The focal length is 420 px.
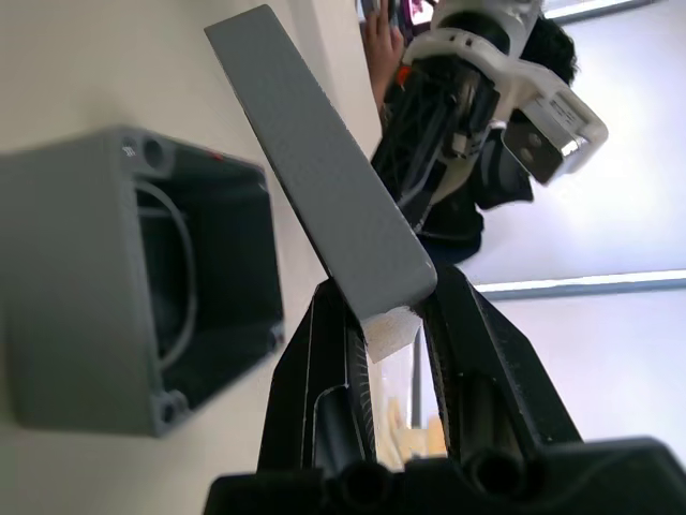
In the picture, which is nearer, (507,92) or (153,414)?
(153,414)

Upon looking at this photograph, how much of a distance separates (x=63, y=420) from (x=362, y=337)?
71 millimetres

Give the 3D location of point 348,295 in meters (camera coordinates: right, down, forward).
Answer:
(0.001, 0.007, 0.074)

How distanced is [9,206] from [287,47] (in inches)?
2.76

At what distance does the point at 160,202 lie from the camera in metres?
0.132

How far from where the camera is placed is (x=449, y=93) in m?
0.194

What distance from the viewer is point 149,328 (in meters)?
0.087

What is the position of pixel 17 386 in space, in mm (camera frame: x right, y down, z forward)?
(-75, 30, 94)

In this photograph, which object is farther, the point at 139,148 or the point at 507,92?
the point at 507,92

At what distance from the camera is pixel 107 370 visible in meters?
0.088

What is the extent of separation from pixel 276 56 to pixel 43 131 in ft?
0.215

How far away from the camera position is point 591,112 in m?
0.202

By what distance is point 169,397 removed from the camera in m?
0.091

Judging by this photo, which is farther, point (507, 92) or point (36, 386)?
point (507, 92)

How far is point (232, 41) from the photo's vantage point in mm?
92

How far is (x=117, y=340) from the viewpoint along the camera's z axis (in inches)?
3.43

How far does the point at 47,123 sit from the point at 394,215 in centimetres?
9.6

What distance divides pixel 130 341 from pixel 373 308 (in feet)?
0.171

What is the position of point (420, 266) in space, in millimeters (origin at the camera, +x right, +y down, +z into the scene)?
(14, 2, 75)

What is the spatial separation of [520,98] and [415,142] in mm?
68

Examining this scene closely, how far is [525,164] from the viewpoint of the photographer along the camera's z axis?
23.3cm
